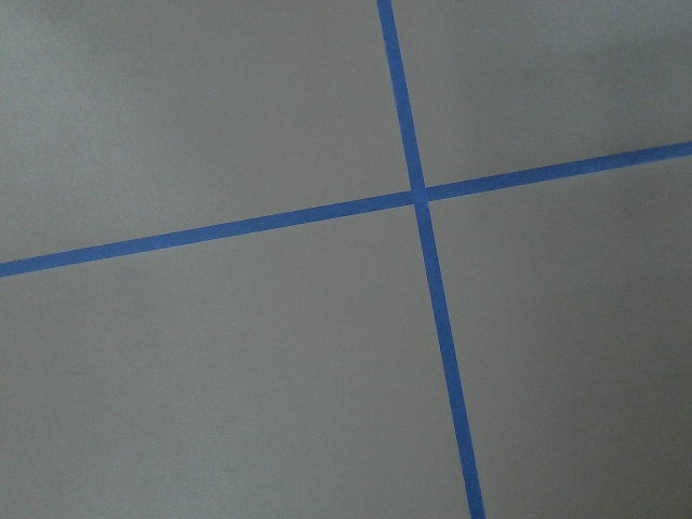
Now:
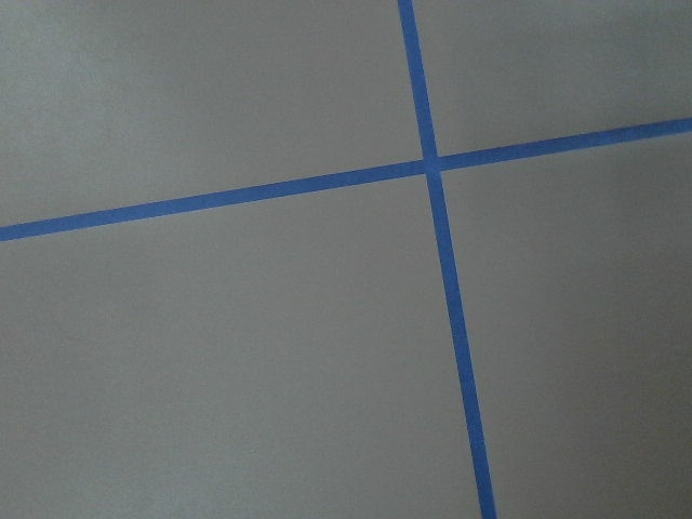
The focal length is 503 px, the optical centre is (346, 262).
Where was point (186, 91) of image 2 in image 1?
[179, 127]
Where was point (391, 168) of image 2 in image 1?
[381, 199]
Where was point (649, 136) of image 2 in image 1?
[639, 163]
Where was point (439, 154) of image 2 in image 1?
[426, 185]
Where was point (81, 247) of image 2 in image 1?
[79, 281]
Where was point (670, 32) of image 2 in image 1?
[659, 58]
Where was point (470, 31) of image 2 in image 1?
[457, 62]
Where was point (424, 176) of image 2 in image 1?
[412, 207]
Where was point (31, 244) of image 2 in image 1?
[31, 279]
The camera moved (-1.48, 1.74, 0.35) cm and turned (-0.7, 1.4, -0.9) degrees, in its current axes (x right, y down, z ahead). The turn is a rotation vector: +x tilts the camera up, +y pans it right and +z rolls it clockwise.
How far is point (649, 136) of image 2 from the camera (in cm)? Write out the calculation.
Same point in image 1: (639, 163)
Lens distortion: small
Without the rotation = (639, 163) rotated by (0.7, -1.4, 0.9) degrees = (625, 162)
Shift in y = 162 − 136 = 26 px
Pixels from centre = 162 − 262 = -100 px
Depth = (focal length × move down − pixels from centre × move ahead) / shift = (503 × 1.74 − (-100) × 0.35) / 26 = (875.22 − (-35)) / 26 = 910.22 / 26 = 35.0 cm
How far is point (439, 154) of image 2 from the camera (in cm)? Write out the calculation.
Same point in image 1: (426, 185)
Lens distortion: small
Without the rotation = (426, 185) rotated by (0.7, -1.4, 0.9) degrees = (415, 180)
Shift in y = 180 − 154 = 26 px
Pixels from centre = 180 − 262 = -82 px
Depth = (focal length × move down − pixels from centre × move ahead) / shift = (503 × 1.74 − (-82) × 0.35) / 26 = (875.22 − (-28.7)) / 26 = 903.92 / 26 = 34.8 cm
